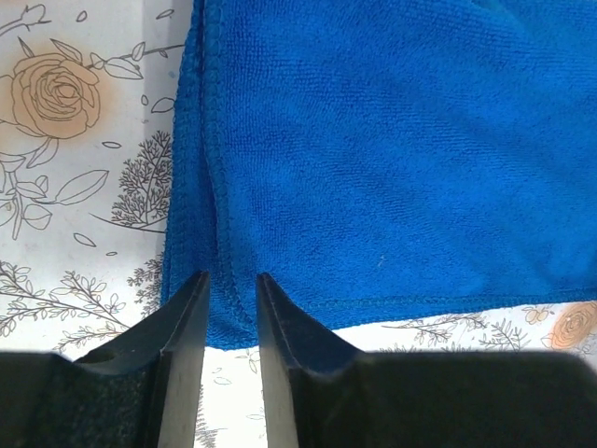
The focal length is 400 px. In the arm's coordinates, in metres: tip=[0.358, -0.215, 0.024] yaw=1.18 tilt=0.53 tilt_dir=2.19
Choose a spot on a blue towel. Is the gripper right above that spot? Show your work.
Blue towel: pixel (403, 130)
Where the gripper would land: (226, 270)
Gap right in the image ≈ 0.074 m
Gap up in the image ≈ 0.049 m
Image right, in the arm's axes = (cos(yaw), sin(yaw)) = (cos(1.18), sin(1.18)) = (0.381, 0.925)
Image up, in the arm's axes = (-sin(yaw), cos(yaw)) = (-0.925, 0.381)
Move = gap right × image right + gap up × image up = 0.074 × (0.381, 0.925) + 0.049 × (-0.925, 0.381) = (-0.017, 0.087) m
New position = tip + move = (0.358, -0.215) + (-0.017, 0.087) = (0.341, -0.128) m
Length of the move = √((-0.017)² + 0.087²) = 0.089 m
Lined up (within 0.02 m)? 0.089 ≥ 0.02, so no
